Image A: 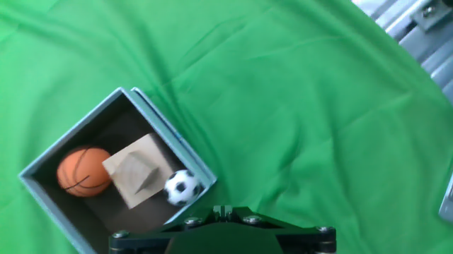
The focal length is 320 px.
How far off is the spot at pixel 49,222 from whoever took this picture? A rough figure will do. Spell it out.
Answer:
forty-one centimetres
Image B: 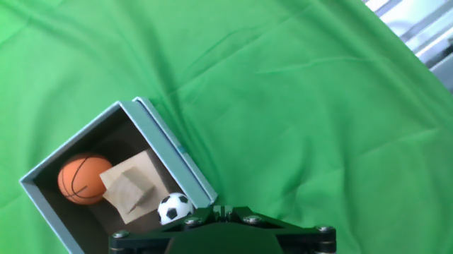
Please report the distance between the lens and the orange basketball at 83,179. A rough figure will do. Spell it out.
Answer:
thirty-five centimetres
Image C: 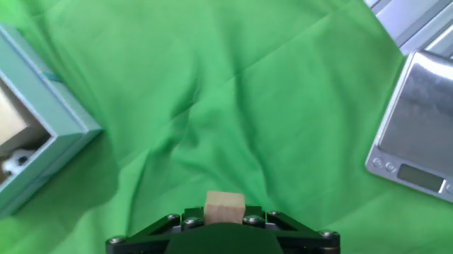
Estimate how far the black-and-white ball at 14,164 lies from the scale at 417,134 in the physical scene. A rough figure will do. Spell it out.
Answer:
thirty-nine centimetres
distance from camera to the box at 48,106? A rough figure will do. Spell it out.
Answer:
twenty-nine centimetres
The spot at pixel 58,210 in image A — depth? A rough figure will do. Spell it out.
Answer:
thirty-five centimetres
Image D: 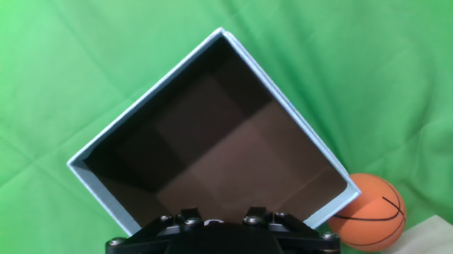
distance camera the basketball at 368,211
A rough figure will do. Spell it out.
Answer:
twenty-two centimetres
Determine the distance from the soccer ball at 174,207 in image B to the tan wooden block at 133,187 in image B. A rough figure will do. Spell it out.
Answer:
four centimetres
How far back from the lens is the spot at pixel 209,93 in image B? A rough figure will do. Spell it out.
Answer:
thirty-nine centimetres
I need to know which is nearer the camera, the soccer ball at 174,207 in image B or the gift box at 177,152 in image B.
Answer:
the soccer ball
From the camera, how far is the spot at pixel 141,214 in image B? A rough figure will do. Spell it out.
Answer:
thirty-four centimetres
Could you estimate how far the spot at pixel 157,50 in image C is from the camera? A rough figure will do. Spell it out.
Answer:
thirty-three centimetres
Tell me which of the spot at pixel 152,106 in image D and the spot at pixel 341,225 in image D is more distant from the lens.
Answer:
the spot at pixel 152,106 in image D
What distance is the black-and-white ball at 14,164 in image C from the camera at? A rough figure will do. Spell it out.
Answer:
thirty-one centimetres
